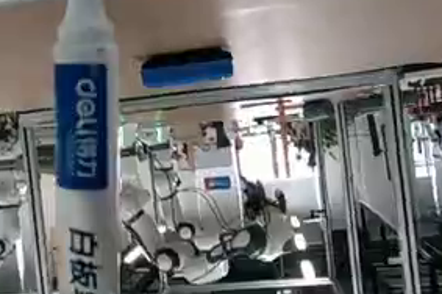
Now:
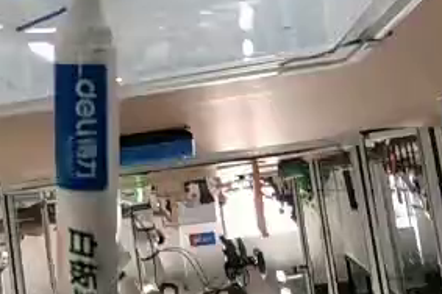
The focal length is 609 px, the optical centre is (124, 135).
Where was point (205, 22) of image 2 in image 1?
out of view
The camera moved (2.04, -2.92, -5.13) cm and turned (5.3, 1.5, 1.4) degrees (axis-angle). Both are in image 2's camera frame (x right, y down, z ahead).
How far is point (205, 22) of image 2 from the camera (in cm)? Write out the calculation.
Same point in image 1: out of view, so can't triangulate
Depth ~ 24.8 cm
